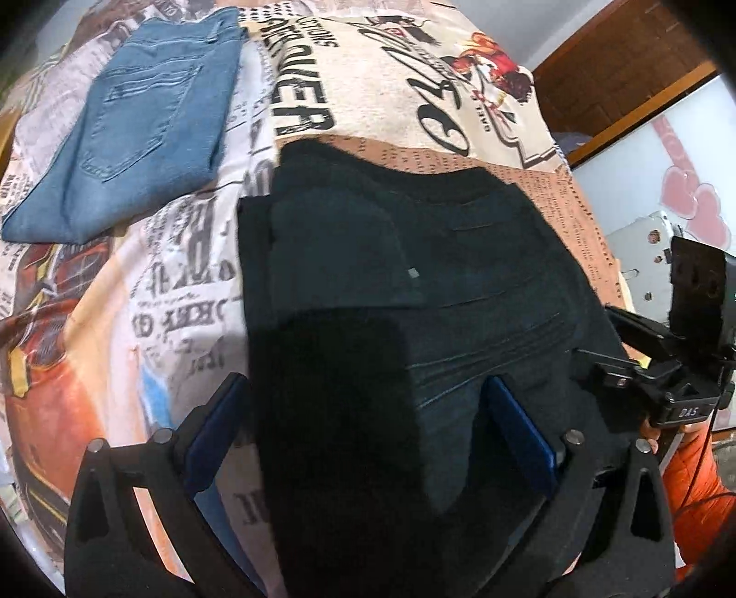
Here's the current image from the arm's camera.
what depth is the surface at [434, 135] at
About 21 centimeters.
Looking at this photo, what's the depth of the surface at [244, 204]?
It's about 12 centimeters away.
Let me know the depth of the surface at [178, 112].
Estimated at 15 centimeters.
I'm trying to figure out if the surface at [279, 213] or the surface at [208, 179] is closer to the camera. Which?
Closer: the surface at [279, 213]
Checking: how far is the surface at [585, 308] from my camera right now?
It's 15 centimeters away.
So how far is the surface at [279, 213] from the surface at [480, 218]?
Straight line: 11 centimeters.
How long would a straight line from the surface at [585, 308] to the surface at [178, 112] be?
They're about 34 centimeters apart.
the depth at the surface at [480, 218]?
15 centimeters, roughly.
